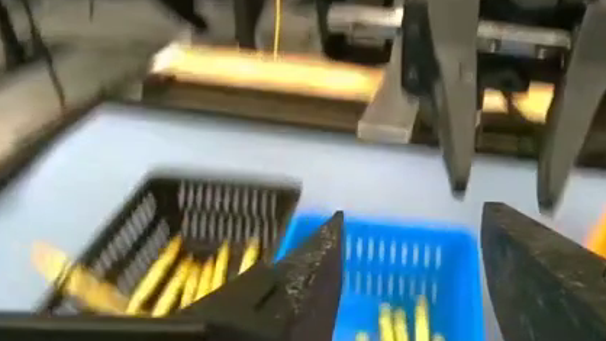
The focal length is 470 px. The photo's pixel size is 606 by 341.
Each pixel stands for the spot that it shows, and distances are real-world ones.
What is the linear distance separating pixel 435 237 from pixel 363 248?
1.81 inches

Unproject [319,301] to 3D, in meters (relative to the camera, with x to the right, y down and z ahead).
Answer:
(0.003, 0.021, 0.078)

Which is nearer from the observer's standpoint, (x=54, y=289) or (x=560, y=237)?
(x=560, y=237)

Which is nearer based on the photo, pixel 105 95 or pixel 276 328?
pixel 276 328

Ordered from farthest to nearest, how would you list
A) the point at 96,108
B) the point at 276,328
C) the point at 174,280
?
the point at 96,108
the point at 174,280
the point at 276,328

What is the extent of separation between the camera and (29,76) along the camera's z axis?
2562mm

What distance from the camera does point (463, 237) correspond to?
271 millimetres

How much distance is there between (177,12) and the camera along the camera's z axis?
2369mm

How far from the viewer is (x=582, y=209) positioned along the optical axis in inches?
13.73

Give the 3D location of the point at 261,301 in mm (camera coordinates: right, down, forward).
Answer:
(-5, 17, 65)

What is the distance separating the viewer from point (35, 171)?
17.41 inches

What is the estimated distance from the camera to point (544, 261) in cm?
7.0

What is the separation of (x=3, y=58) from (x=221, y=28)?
1.221 meters

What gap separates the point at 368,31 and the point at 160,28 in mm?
3110

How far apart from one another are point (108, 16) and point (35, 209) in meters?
3.267

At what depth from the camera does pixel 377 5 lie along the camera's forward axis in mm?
205

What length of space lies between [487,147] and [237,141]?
0.770 feet

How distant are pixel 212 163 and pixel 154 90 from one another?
15.5 centimetres

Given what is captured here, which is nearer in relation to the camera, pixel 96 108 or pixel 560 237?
pixel 560 237

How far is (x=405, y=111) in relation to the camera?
45.7 centimetres

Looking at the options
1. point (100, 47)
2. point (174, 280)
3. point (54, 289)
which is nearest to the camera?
point (54, 289)

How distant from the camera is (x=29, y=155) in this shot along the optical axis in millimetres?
452

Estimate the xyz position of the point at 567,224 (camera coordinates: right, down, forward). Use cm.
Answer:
(20.2, 4.2, 33.9)
